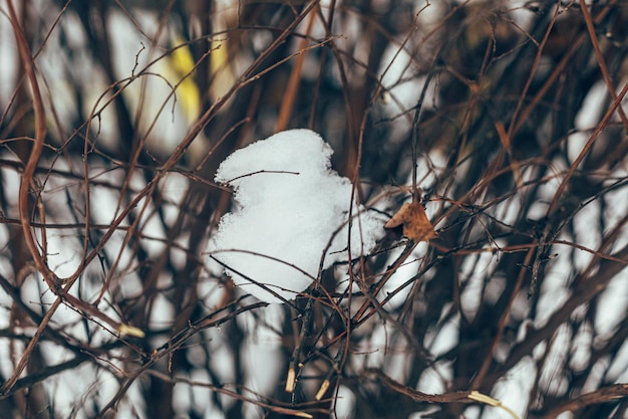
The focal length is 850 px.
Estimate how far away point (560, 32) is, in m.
0.822
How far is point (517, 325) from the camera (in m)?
0.833
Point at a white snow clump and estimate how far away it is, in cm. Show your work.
Location: (286, 216)
Edges: (268, 300), (306, 130)
Span in pixels = √((306 − 268)² + (300 − 130)²) = 174 px
True span ≈ 11.5 cm
Depth = focal length × true span / span in pixels = 850 × 11.5 / 174 = 56.2 cm
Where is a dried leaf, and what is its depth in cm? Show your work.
Location: (412, 222)
Edges: (396, 212), (435, 235)
Span in pixels = √((435 − 396)² + (235 − 212)²) = 45 px
True span ≈ 2.8 cm
Depth = focal length × true span / span in pixels = 850 × 2.8 / 45 = 52.9 cm
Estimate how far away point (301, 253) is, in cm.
54.8
